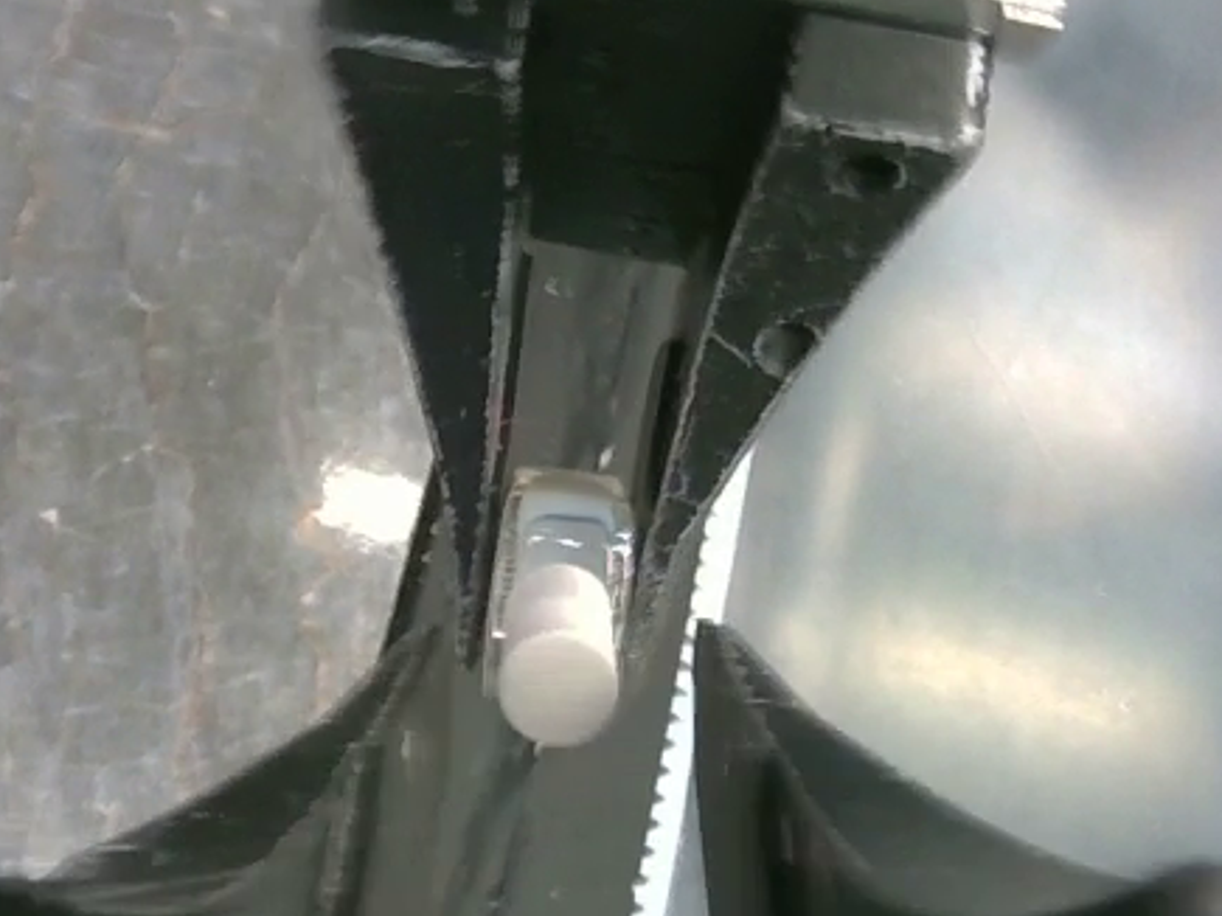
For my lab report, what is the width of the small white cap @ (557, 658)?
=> Roughly 1.4cm.
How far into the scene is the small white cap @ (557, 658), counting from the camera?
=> That's 13.6cm.
